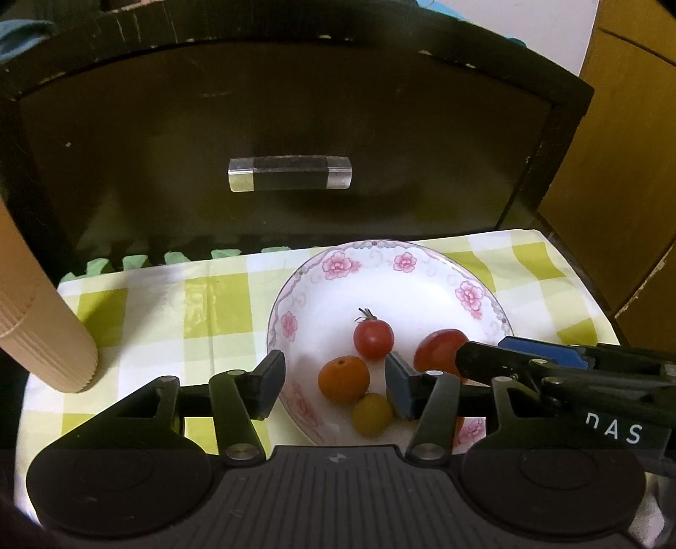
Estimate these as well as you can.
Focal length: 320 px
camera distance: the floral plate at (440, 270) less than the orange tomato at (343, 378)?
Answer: no
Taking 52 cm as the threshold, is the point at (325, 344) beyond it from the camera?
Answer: no
